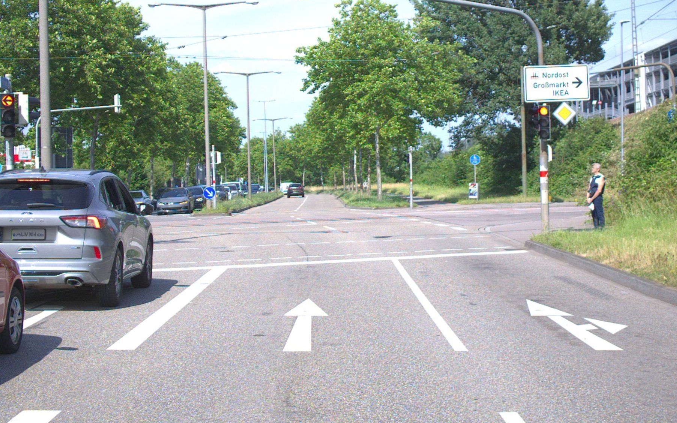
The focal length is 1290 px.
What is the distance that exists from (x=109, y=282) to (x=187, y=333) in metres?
2.33

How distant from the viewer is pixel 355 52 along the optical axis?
76583mm

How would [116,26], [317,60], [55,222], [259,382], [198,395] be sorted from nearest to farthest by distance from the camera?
[198,395]
[259,382]
[55,222]
[116,26]
[317,60]

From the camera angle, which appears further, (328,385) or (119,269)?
(119,269)

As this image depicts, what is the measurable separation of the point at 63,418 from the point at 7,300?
249 cm

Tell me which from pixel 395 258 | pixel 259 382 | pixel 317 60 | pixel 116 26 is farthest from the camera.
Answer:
pixel 317 60

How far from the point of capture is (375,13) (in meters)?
78.6

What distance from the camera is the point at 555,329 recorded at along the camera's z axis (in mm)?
13280

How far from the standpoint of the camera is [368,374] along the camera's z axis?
10.2m

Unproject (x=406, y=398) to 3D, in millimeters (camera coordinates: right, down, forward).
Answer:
(483, 1307, 9050)

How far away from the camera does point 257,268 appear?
72.0 ft

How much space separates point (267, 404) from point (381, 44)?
67.2 meters

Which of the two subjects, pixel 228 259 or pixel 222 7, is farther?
pixel 222 7

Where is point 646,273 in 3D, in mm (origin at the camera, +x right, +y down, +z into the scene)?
(4522, 898, 18867)

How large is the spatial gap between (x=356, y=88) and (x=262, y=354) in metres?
68.3

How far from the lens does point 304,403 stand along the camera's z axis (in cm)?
878

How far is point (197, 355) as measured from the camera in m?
11.3

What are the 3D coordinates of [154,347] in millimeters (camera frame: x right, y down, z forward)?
(-1682, 1236, 11768)

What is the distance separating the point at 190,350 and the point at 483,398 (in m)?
3.45

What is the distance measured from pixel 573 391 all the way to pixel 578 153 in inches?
2797

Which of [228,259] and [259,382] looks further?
[228,259]

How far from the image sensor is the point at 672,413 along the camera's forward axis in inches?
336

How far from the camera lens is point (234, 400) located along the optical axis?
29.4ft
